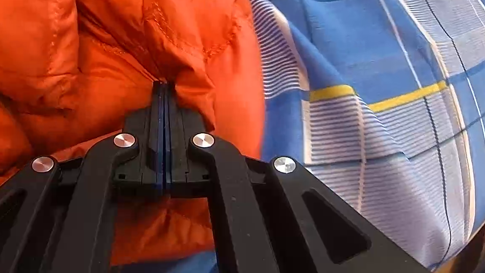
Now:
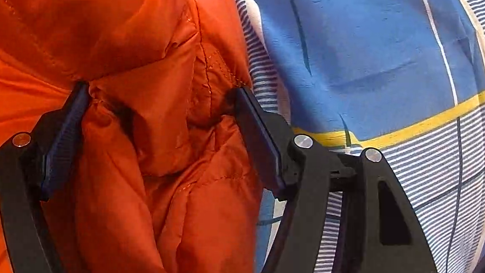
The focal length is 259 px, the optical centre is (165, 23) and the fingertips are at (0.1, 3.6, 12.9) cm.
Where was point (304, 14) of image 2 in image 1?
[310, 22]
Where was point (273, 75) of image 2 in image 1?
[292, 55]
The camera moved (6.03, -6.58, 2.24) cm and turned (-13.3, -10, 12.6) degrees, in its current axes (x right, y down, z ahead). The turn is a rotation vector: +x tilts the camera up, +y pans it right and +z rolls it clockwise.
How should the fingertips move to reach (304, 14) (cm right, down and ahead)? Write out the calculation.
In image 1: (310, 22)
Lens distortion: significant, but it mostly cancels in the depth
Without the rotation = (310, 22) rotated by (13.3, 10, -12.6) degrees = (374, -87)
Parallax in y = -87 − 14 = -101 px
Pixels from centre = -87 − 23 = -110 px
Depth = (focal length × move down − pixels from centre × move ahead) ÷ parallax = (259 × (-6.58) − (-110) × 2.24) ÷ (-101) = (-1704.22 − (-246.4)) ÷ (-101) = -1457.82 ÷ (-101) = 14.4 cm
Right of the camera ≈ 8.6 cm
Down from the camera ≈ -0.5 cm
From the fingertips = (right, down, depth) − fingertips = (8.6, -0.5, 14.4) − (0.1, 3.6, 12.9) = (8.5, -4.1, 1.5) cm
Would the fingertips close on that exact spot? no
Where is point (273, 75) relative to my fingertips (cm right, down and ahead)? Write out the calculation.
In image 1: (292, 55)
Lens distortion: significant, but it mostly cancels in the depth
Without the rotation = (292, 55) rotated by (13.3, 10, -12.6) degrees = (353, -42)
Parallax in y = -42 − 75 = -117 px
Pixels from centre = -42 − 23 = -65 px
Depth = (focal length × move down − pixels from centre × move ahead) ÷ parallax = (259 × (-6.58) − (-65) × 2.24) ÷ (-117) = (-1704.22 − (-145.6)) ÷ (-117) = -1558.62 ÷ (-117) = 13.3 cm
Right of the camera ≈ 6.0 cm
Down from the camera ≈ 2.8 cm
From the fingertips = (right, down, depth) − fingertips = (6.0, 2.8, 13.3) − (0.1, 3.6, 12.9) = (5.9, -0.8, 0.4) cm
Would the fingertips close on that exact spot? no
